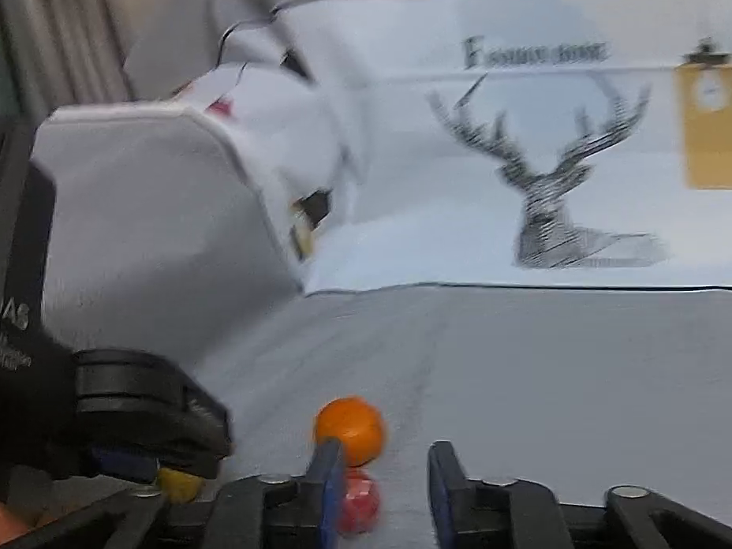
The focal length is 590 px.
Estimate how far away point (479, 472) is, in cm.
30.2
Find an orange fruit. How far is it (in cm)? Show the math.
Pixel: (352, 418)
Opposite edges: (322, 408), (380, 450)
Size in the image = √((380 − 322)² + (450 − 408)²) = 72 px
Real size ≈ 4.0 cm
Distance from the camera = focal length × real size ÷ size in the image = 590 × 4.0 ÷ 72 = 32.8 cm
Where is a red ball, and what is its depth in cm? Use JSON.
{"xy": [360, 503], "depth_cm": 27.6}
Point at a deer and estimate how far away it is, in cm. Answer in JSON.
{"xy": [549, 240], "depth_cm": 48.5}
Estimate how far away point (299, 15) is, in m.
0.518
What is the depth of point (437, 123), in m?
0.517
